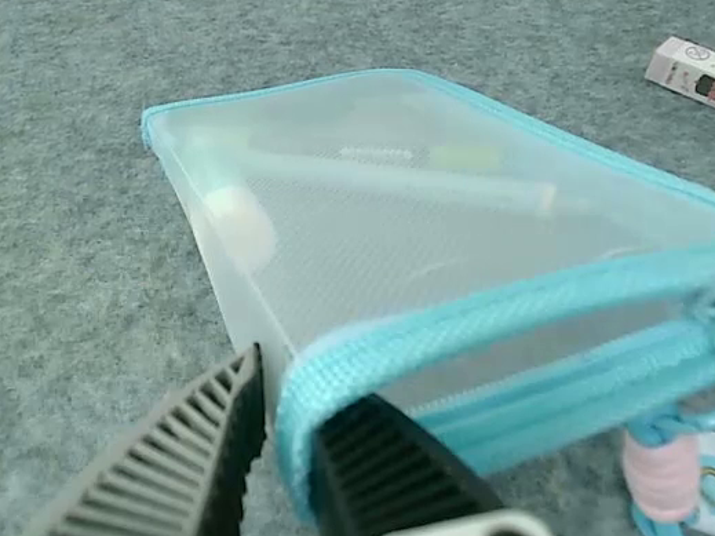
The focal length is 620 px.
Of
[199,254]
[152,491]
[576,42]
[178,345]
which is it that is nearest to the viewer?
[152,491]

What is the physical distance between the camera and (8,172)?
0.294 m

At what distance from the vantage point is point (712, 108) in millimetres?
297

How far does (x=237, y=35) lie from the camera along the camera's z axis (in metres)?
0.365

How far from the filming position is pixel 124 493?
0.277 ft

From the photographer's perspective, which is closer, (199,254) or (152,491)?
(152,491)

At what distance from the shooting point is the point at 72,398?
0.215 m

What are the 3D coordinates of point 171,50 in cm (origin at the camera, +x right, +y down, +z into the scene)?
(-10.8, -12.7, 35.7)

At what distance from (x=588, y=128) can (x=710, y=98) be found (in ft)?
0.190

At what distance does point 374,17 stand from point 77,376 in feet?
0.870

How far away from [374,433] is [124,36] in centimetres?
34.5

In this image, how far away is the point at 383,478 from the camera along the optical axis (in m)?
0.091

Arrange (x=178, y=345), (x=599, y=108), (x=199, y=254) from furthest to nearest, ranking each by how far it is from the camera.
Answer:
(x=599, y=108), (x=199, y=254), (x=178, y=345)

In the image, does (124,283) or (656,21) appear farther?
(656,21)

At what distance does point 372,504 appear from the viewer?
0.283 feet

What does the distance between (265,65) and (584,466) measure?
25.9 cm

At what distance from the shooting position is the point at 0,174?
29.3 centimetres

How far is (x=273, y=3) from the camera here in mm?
386

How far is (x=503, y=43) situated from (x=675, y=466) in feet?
0.842

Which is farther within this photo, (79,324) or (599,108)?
(599,108)

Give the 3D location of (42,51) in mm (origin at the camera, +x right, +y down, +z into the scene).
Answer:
(-187, -128, 361)

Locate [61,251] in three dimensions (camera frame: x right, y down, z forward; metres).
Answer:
(-0.126, -0.007, 0.260)

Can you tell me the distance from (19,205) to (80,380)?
106mm
